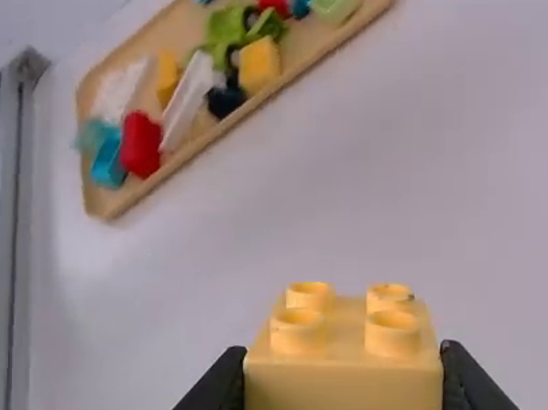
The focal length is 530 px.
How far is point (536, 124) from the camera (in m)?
0.35
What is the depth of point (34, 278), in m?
0.53
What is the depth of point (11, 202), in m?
0.59
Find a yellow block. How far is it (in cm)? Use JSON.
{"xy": [343, 389], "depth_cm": 8.2}
